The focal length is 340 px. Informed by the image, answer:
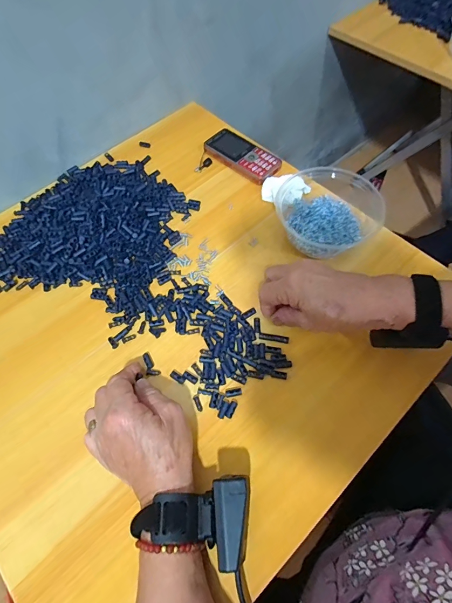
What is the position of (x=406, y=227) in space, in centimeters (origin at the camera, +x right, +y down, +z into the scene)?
(62.8, -25.6, 117.5)

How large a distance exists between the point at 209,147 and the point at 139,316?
1.042 feet

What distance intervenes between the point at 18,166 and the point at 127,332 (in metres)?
0.319

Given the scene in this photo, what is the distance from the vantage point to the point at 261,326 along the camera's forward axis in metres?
0.426

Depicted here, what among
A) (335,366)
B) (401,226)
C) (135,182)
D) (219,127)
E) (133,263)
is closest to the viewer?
(335,366)

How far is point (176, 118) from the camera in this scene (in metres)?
0.619

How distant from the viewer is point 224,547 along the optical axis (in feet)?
0.945

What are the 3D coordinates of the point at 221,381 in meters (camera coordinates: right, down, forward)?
(-0.005, 0.093, 0.392)

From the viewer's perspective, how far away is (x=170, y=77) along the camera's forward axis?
0.572 metres

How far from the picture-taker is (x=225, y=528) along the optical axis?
292 mm

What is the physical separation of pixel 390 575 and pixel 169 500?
0.663 ft

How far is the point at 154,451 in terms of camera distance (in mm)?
302

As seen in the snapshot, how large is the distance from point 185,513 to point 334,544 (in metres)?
0.234

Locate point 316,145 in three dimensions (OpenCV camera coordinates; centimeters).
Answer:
(30.6, -52.6, 114.0)

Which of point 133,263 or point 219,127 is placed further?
point 219,127

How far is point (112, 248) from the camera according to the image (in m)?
0.468

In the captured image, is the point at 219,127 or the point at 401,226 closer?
the point at 219,127

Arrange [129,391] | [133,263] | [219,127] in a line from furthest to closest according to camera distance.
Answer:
[219,127] → [133,263] → [129,391]

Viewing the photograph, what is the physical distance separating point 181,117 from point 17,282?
40.4 cm

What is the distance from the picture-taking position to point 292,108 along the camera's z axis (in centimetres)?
91.6

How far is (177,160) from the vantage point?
0.570 metres

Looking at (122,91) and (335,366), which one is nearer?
(335,366)

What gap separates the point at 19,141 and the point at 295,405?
1.730 feet
